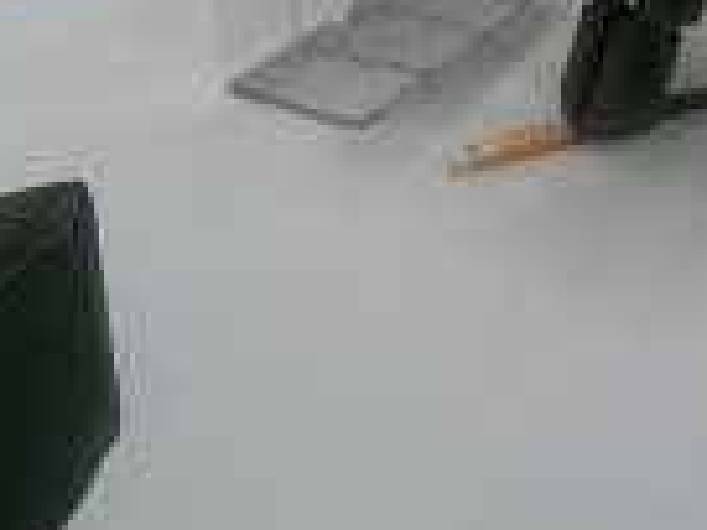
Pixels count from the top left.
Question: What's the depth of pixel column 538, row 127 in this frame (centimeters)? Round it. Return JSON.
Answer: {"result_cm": 35}

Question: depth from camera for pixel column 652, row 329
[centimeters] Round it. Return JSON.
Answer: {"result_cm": 28}

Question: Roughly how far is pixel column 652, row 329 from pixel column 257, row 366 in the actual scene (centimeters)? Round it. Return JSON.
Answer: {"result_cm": 10}

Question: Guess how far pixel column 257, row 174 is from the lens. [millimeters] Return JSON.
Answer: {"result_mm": 348}

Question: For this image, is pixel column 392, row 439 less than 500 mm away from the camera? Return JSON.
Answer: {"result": true}

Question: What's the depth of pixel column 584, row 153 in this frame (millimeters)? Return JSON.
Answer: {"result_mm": 348}

